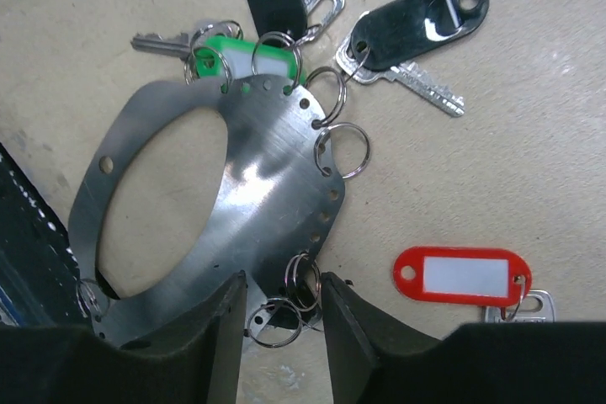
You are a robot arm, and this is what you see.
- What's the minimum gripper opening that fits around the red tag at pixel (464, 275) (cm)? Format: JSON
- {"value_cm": 2.2}
